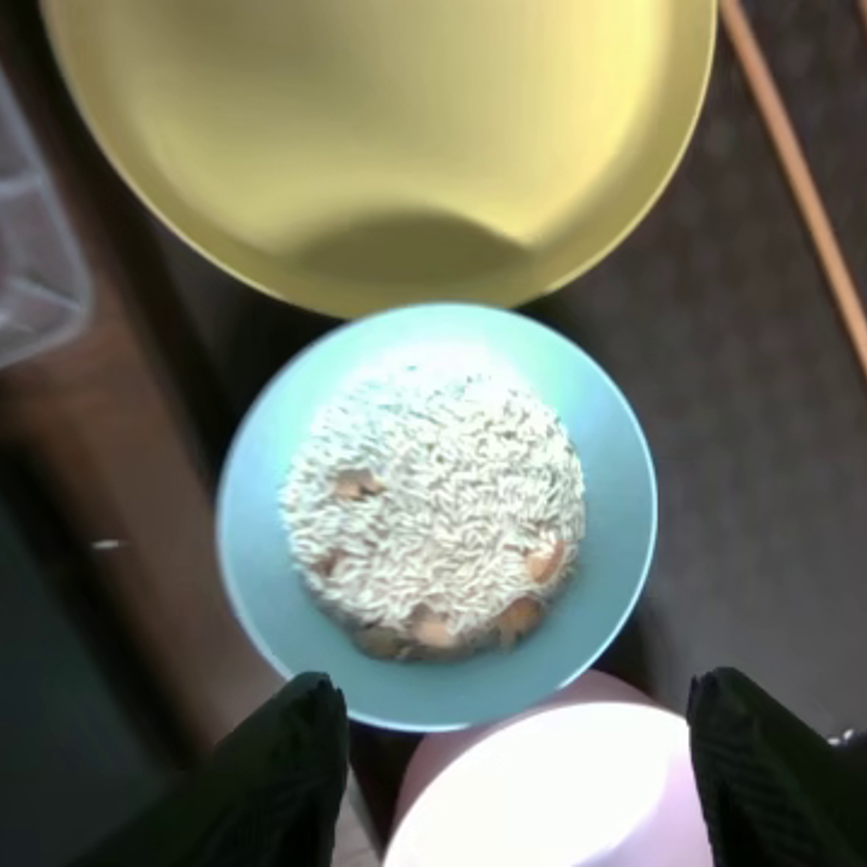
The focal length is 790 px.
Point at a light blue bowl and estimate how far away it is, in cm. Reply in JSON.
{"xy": [415, 697], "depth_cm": 23.1}
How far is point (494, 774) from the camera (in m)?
0.24
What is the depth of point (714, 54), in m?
0.25
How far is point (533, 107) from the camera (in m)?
0.24
